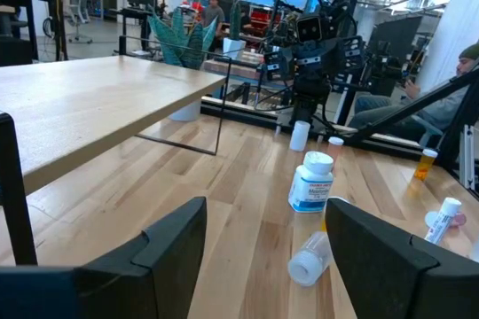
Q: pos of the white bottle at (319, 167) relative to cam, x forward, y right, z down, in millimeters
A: [209, 54, 4]
